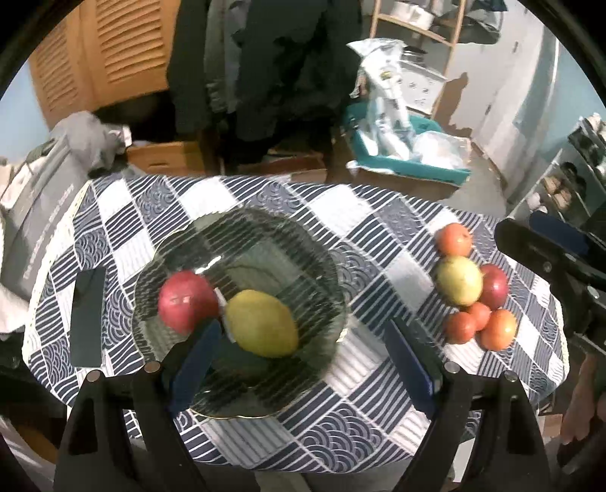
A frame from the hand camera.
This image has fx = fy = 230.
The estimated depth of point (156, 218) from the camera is 0.315m.
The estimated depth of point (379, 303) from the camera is 0.267m.
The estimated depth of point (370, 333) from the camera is 0.245m.
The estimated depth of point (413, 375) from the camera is 0.075m.
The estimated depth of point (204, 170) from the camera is 0.736m.
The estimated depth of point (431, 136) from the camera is 0.492m.
